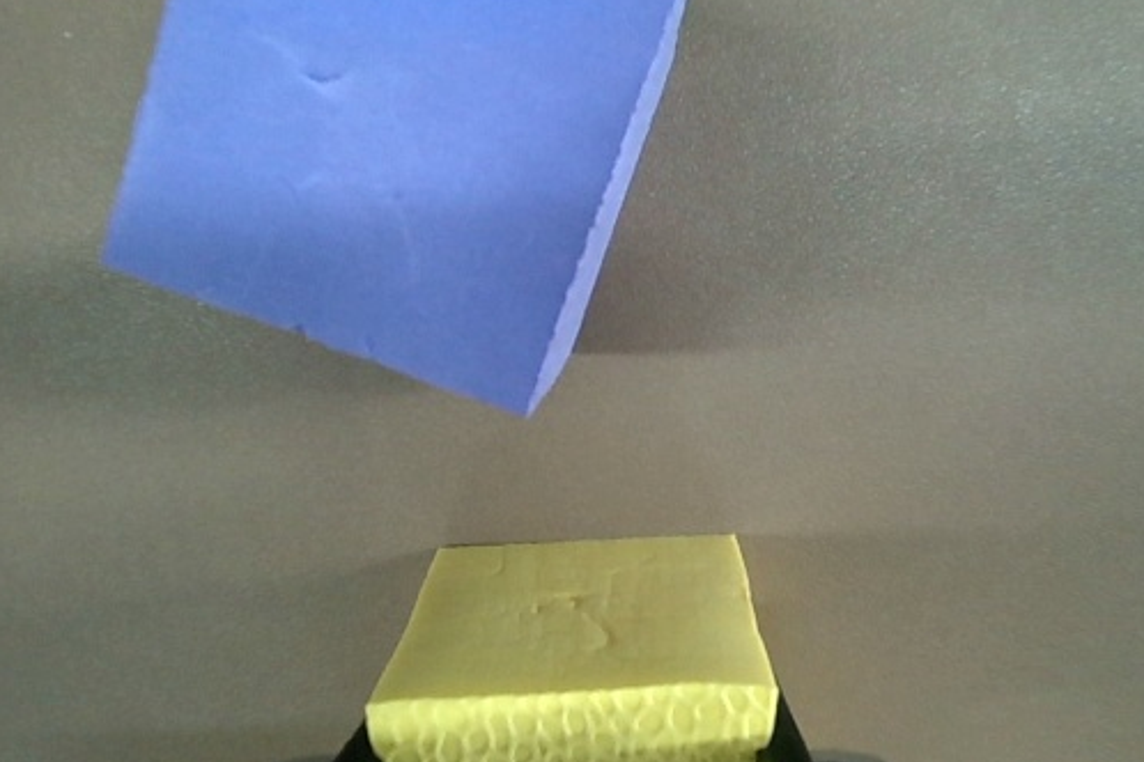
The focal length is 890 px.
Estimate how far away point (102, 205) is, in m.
0.169
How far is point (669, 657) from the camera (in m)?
0.133
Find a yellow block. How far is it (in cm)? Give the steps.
Location: (575, 701)
Opposite edges: (371, 738), (770, 727)
Apparent size = sqrt((770 - 371)^2 + (738 - 727)^2) = 399 px
Actual size ≈ 5.7 cm
Distance = focal length * actual size / apparent size = 890 * 5.7 / 399 = 12.7 cm
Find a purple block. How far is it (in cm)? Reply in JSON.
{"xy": [412, 63], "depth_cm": 10.7}
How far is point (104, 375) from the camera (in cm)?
17.5
